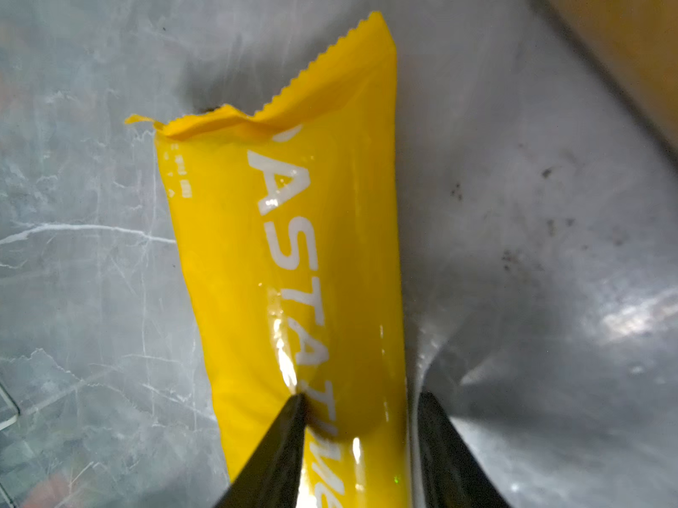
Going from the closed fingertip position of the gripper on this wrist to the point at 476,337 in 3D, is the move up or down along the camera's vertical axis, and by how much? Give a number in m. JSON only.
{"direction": "up", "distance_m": 0.024}

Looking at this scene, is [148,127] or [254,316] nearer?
[254,316]

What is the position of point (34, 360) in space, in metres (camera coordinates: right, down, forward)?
(-0.268, 0.088, 0.277)

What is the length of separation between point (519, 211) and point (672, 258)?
0.033m

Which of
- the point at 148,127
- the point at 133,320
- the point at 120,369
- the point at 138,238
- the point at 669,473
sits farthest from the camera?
the point at 120,369

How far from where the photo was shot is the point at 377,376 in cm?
7.9

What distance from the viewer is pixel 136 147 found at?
0.459ft

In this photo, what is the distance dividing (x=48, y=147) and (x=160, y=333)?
12.3cm

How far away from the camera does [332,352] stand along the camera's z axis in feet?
0.261

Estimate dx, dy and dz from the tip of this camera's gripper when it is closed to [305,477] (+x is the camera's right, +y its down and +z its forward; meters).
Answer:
(-0.017, 0.023, 0.004)

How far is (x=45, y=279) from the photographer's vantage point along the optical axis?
0.225m

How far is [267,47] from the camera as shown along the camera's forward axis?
9.5cm

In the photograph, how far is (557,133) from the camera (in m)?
0.063

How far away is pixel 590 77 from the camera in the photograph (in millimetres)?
58

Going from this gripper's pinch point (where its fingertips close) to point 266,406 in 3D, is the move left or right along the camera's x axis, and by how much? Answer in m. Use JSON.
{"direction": "left", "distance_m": 0.030}

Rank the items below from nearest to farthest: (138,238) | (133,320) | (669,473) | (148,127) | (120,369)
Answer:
(669,473)
(148,127)
(138,238)
(133,320)
(120,369)

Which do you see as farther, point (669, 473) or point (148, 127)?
point (148, 127)

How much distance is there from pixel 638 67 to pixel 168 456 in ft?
0.910

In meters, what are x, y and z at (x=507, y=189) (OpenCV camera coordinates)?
(0.044, -0.016, 0.071)

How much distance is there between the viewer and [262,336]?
9.1cm

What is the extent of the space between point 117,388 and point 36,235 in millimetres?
115

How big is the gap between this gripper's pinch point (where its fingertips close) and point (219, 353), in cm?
5.2

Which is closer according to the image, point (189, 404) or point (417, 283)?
point (417, 283)

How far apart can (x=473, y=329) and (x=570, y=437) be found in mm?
38

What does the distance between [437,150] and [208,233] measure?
7.3 centimetres

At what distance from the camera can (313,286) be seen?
77mm

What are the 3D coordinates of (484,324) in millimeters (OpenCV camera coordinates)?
(43, 20, 82)
